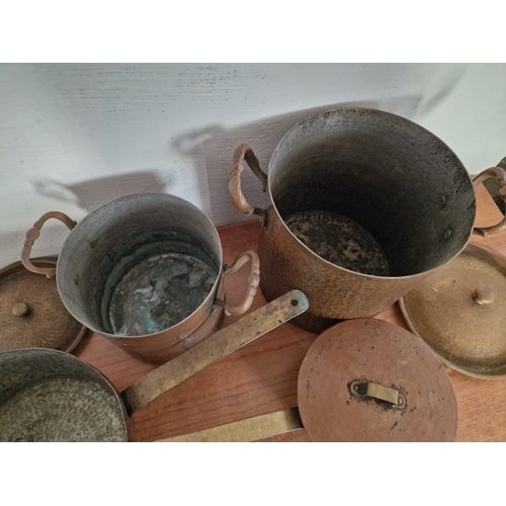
The round copper lid at [374, 388]: how wide? Reply in plain English.
Around 6.4 inches, I'd say.
